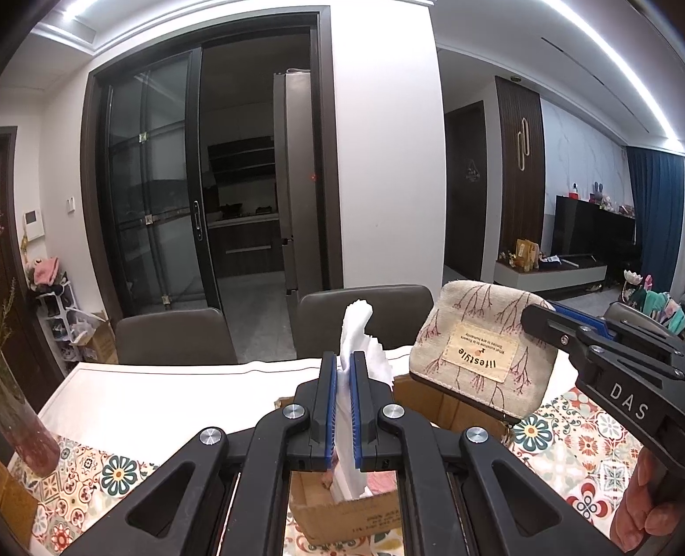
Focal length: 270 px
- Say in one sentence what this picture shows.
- Two black grippers hold a white tissue or cloth and a patterned fabric pouch over a dining table with a cardboard box on it, in a home with a kitchen and living area behind.
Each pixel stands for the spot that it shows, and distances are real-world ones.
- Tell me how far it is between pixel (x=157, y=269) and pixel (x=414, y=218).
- That's roughly 1.52 meters.
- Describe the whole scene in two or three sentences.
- Black gripper jaws hold a crumpled white tissue or cloth above an open cardboard box on a dining table with a patterned covering, while another gripper on the right holds a beige pouch with a branch-like print. Two dark chairs stand on the far side of the table. Behind them are a sliding glass door opening onto a kitchen, a white wall, and a living area with a television and a blue curtain.
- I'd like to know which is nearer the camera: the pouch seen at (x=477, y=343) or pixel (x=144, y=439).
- Should be the pouch seen at (x=477, y=343).
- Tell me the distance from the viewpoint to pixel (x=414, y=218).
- Depth: 1.38 meters.
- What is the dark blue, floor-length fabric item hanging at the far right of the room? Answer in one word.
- Curtain
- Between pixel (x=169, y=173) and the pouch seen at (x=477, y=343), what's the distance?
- approx 1.61 meters
